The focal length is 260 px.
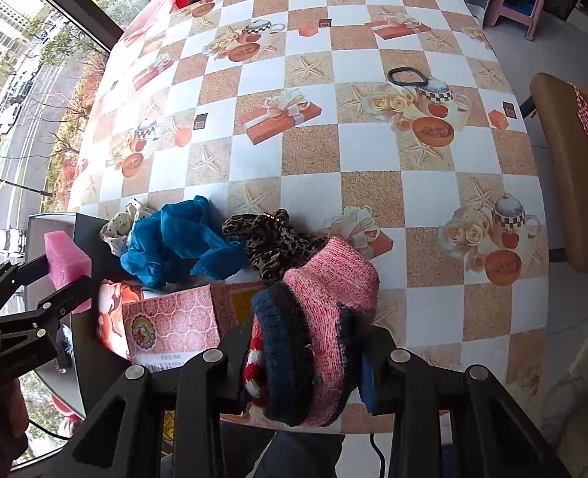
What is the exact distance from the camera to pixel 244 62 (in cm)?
32.6

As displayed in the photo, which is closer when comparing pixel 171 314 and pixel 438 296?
pixel 171 314

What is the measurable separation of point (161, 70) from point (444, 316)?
57.2 cm

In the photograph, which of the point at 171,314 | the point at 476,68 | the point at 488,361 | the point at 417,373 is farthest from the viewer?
the point at 476,68

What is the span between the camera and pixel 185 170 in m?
0.322

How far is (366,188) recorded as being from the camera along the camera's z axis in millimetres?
268

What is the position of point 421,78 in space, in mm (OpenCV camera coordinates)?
(162, -208, 267)

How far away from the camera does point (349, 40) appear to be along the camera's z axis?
0.965 feet

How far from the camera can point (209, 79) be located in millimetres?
335

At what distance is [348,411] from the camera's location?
0.788ft

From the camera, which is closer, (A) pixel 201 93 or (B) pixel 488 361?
(B) pixel 488 361

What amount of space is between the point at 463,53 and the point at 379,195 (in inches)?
10.80

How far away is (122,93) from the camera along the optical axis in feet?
1.259

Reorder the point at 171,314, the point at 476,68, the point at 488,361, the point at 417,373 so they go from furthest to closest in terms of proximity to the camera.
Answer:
the point at 476,68 → the point at 488,361 → the point at 171,314 → the point at 417,373

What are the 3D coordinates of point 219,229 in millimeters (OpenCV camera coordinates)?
(-86, -10, 299)

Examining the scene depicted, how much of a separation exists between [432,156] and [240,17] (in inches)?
15.87

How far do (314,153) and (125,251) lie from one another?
0.257 metres

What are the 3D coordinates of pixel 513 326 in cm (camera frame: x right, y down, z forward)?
(24.7, 10.1, 21.2)

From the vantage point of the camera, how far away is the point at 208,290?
0.135 meters

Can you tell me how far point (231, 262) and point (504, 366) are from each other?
33.1cm

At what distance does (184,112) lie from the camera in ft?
1.104

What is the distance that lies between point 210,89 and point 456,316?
43.4 cm
